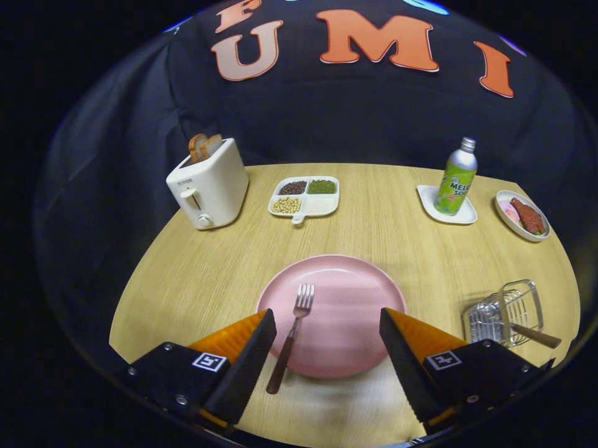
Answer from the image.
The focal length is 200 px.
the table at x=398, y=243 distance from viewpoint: 33.3 cm
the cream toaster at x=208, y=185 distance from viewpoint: 36.4 cm
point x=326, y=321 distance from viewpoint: 24.8 cm
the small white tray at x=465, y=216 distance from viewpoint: 34.2 cm
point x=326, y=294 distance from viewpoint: 28.0 cm
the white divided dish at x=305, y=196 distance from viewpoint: 45.3 cm
